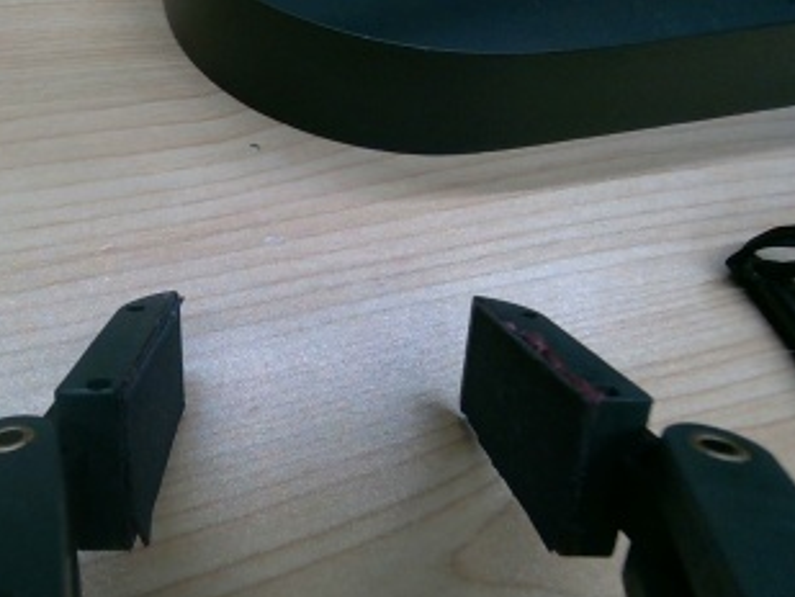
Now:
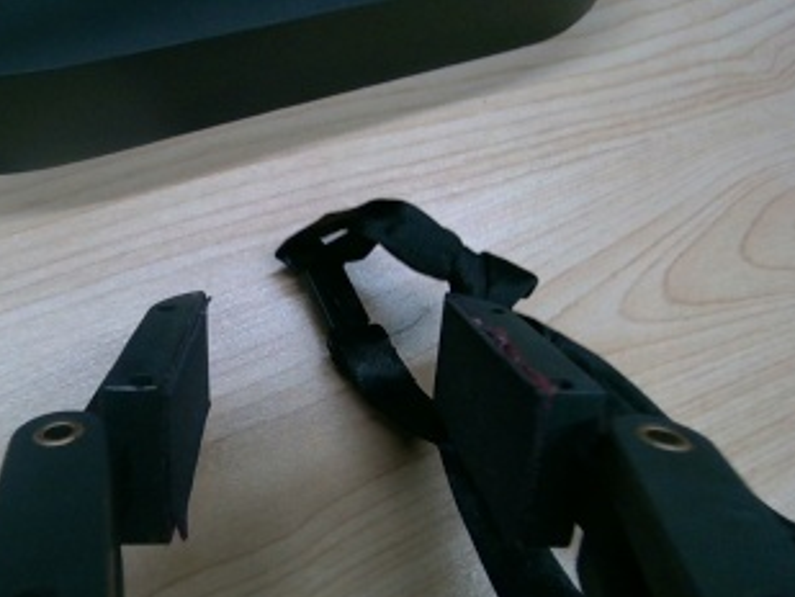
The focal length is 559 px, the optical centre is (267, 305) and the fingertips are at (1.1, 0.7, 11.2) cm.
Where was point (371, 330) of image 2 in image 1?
out of view
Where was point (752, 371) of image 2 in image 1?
out of view
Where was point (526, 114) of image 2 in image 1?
out of view
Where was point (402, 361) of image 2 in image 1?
out of view
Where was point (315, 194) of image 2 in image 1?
[735, 208]
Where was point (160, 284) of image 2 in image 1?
[597, 275]
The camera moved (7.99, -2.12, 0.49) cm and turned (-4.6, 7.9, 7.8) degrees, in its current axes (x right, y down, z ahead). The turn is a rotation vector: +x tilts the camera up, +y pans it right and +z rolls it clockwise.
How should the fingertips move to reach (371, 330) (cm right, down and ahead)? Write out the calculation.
Match in image 1: out of view, so can't triangulate
Estimated depth ≈ 12.2 cm
Right of the camera = (x - centre x) * depth / focal length = (371 - 267) * 12.2 / 559 = 2.3 cm
Down from the camera = (y - centre y) * depth / focal length = (330 - 305) * 12.2 / 559 = 0.5 cm
From the fingertips = (right, down, depth) - fingertips = (2.3, 0.5, 12.2) - (1.1, 0.7, 11.2) = (1.2, -0.2, 1.0) cm
Between the fingers? maybe
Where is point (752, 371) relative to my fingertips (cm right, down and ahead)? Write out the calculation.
Match in image 1: out of view, so can't triangulate
Estimated depth ≈ 13.4 cm
Right of the camera ≈ 11.8 cm
Down from the camera ≈ 1.6 cm
From the fingertips = (right, down, depth) - fingertips = (11.8, 1.6, 13.4) - (1.1, 0.7, 11.2) = (10.7, 0.9, 2.2) cm
Between the fingers? no
